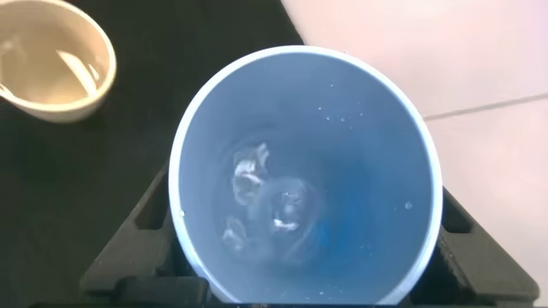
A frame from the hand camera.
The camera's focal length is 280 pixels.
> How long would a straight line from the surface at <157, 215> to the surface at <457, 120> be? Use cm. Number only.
43.3
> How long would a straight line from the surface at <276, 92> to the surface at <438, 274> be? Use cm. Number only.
7.3
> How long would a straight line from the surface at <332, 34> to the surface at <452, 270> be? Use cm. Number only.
42.8
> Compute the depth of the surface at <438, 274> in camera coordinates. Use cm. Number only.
7.3
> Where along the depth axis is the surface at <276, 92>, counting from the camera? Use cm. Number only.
9.7
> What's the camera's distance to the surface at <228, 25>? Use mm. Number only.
387
